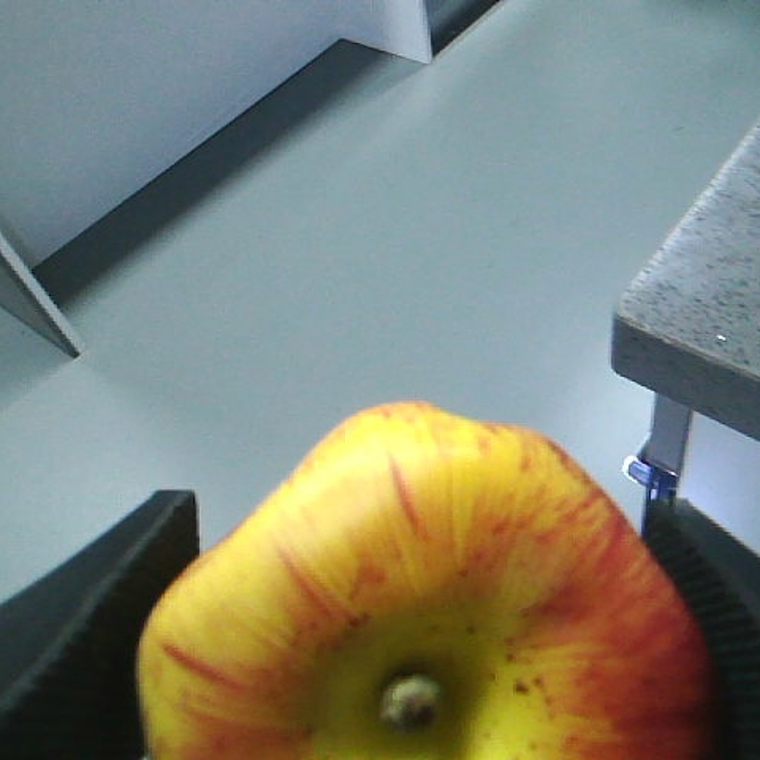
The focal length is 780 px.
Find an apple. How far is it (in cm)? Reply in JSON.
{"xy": [439, 594], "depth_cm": 8.5}
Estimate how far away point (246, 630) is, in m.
0.082
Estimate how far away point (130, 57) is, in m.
1.739
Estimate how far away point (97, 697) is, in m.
0.081
